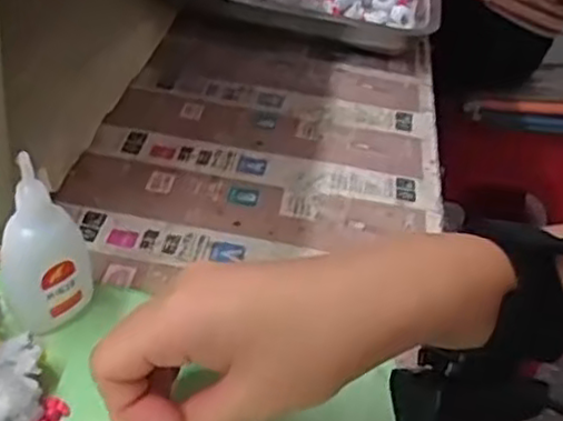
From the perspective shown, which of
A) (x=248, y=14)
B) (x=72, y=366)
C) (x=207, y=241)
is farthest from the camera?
(x=248, y=14)

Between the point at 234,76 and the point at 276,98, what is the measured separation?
4.3 cm

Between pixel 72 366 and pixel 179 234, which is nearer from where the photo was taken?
pixel 72 366

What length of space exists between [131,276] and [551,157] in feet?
2.426

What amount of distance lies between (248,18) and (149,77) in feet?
0.350

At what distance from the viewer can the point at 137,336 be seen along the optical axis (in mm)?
290

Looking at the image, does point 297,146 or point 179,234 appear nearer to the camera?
point 179,234

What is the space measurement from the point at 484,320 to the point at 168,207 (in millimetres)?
229

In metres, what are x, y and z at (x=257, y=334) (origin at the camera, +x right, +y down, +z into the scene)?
(-0.009, 0.047, 0.287)

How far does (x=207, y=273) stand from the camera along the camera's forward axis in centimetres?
29.7

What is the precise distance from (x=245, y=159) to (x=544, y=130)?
587mm

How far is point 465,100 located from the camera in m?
0.969

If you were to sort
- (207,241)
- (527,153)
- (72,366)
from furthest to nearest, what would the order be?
(527,153) → (207,241) → (72,366)

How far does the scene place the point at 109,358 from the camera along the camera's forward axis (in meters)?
0.290

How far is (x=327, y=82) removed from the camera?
2.029 feet

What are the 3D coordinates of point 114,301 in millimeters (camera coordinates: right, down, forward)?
(-89, 49, 403)

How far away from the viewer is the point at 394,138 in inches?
22.33

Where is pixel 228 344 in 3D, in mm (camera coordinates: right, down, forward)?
(-20, 50, 286)

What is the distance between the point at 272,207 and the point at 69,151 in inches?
5.37

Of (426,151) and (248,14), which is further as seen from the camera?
(248,14)

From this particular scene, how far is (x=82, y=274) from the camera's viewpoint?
381 millimetres

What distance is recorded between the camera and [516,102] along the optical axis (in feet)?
3.208

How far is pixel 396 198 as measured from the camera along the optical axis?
0.510 metres
